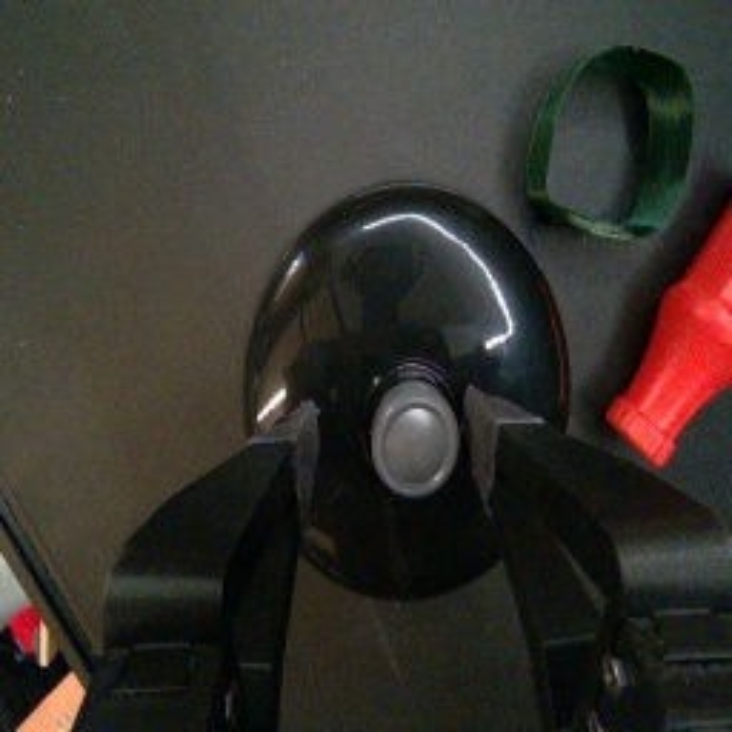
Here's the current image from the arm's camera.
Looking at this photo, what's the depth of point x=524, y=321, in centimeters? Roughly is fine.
15 centimeters
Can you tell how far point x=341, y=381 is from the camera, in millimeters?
153 millimeters
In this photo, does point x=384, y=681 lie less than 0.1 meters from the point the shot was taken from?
no
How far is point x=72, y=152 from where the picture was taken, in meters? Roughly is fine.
0.15 meters
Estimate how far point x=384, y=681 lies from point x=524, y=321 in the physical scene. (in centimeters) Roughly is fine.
13 centimeters
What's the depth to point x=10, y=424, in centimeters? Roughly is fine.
17 centimeters
